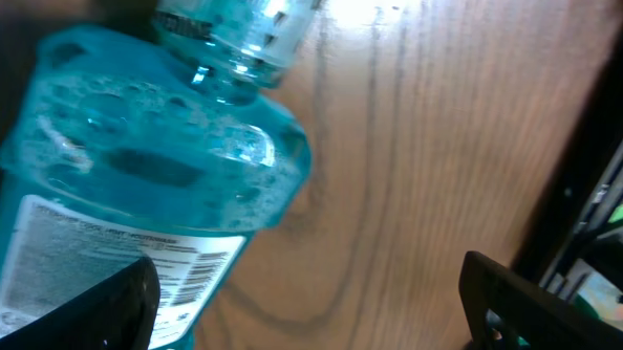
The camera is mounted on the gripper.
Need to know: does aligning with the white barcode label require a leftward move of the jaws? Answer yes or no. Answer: Yes
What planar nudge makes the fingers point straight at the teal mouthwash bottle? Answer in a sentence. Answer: Go 33 mm left and 39 mm up.
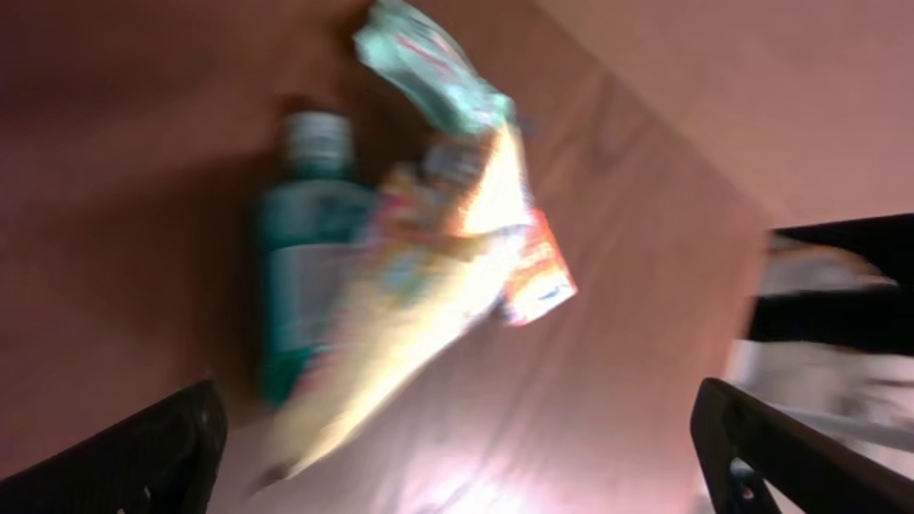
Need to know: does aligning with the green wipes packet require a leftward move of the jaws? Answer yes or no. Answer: Yes
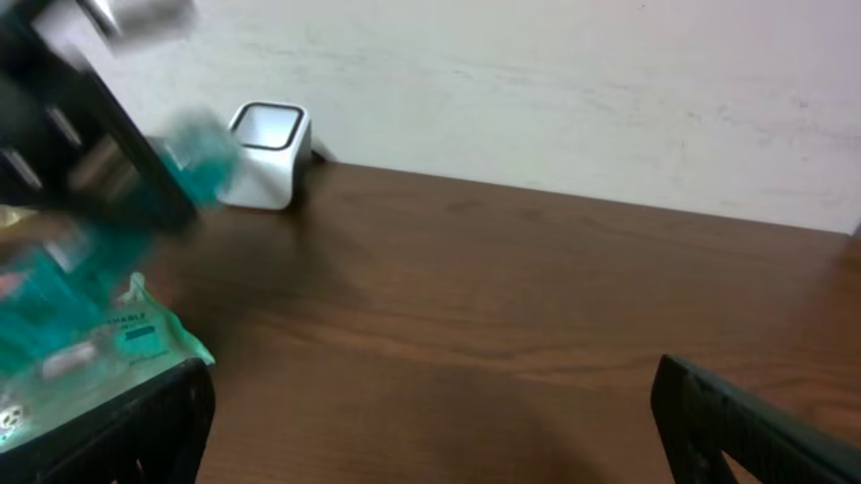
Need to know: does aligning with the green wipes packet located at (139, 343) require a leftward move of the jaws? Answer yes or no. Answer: Yes
